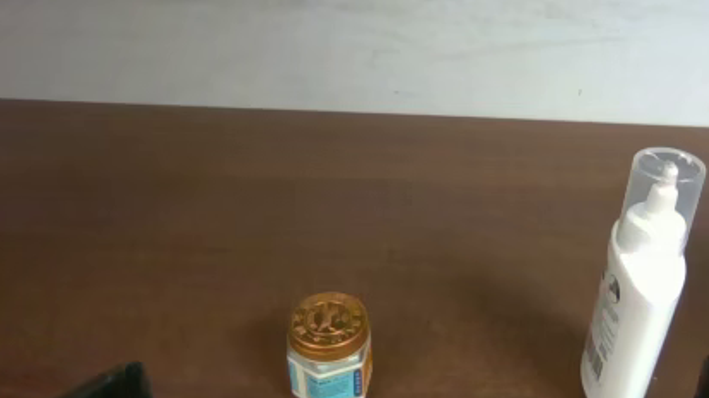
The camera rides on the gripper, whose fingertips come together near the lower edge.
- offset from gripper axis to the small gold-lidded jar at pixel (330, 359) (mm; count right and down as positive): [-47, 117]
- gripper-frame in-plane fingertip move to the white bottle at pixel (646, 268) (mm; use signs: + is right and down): [93, 62]
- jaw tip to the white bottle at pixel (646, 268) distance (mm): 172
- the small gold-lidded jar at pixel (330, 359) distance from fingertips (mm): 183
